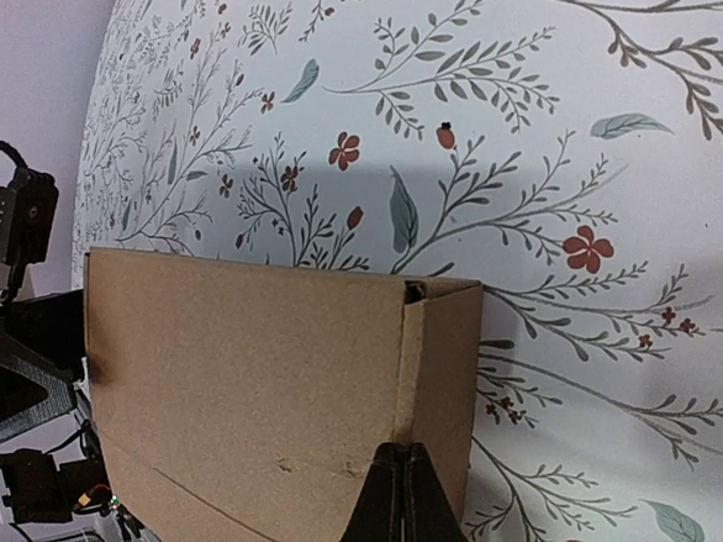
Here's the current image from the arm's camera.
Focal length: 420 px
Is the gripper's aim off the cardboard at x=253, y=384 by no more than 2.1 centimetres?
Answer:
no
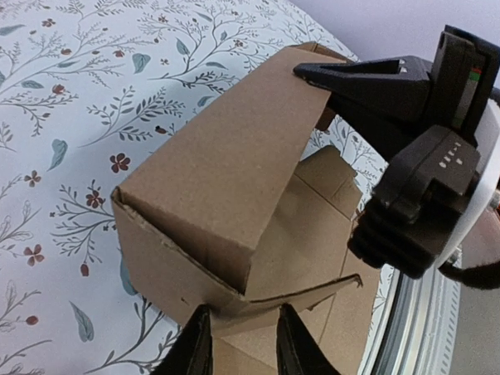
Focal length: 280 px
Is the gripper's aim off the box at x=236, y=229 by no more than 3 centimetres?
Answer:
no
